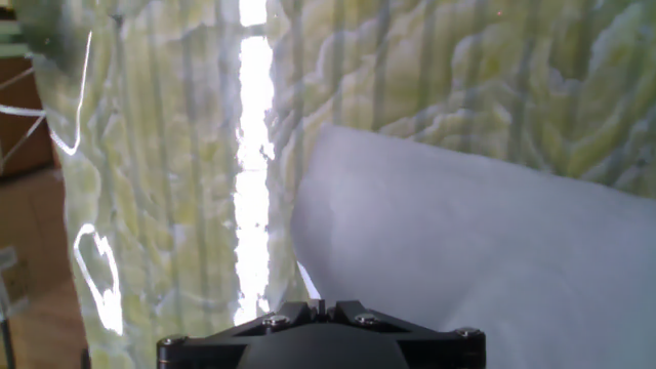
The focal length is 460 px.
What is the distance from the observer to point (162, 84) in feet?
1.59

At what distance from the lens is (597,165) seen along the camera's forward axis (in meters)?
0.38

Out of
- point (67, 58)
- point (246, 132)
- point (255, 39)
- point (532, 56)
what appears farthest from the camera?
point (67, 58)

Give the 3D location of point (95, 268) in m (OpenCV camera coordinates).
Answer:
(-0.300, 0.112, 0.594)

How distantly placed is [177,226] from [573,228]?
40.4 cm

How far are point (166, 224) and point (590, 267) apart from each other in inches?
16.95

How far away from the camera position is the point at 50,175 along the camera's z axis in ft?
5.25

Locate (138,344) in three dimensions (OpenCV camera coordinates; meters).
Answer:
(-0.253, 0.216, 0.611)

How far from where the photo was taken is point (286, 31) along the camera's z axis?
0.43 meters

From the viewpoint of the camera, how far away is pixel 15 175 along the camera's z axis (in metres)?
1.50

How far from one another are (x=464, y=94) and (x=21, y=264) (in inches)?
65.68

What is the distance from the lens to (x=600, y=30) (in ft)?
1.16

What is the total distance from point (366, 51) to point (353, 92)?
0.04 m

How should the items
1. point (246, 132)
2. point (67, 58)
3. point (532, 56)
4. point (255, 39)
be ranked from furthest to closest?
point (67, 58) > point (246, 132) > point (255, 39) > point (532, 56)

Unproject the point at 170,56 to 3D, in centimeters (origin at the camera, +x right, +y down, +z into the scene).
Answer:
(-16.3, -12.5, 47.2)

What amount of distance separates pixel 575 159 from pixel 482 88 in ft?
0.31

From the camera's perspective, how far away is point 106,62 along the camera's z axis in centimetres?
49.9

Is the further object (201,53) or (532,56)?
(201,53)

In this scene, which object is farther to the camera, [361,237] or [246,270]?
[246,270]

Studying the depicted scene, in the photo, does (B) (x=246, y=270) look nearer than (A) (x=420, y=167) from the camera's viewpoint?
No

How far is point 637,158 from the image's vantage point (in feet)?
1.21

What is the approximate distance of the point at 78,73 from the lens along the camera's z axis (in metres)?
0.51

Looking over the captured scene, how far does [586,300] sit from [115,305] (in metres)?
0.54
